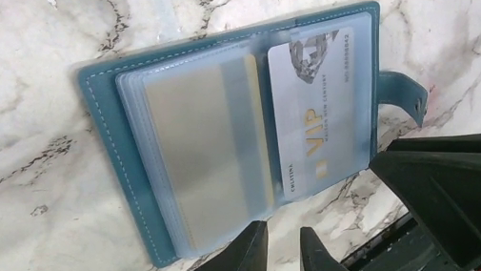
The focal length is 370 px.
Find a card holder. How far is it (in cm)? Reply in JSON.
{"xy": [218, 122], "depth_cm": 17.0}
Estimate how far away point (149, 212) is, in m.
0.175
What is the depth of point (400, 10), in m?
0.225
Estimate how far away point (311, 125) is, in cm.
20.4
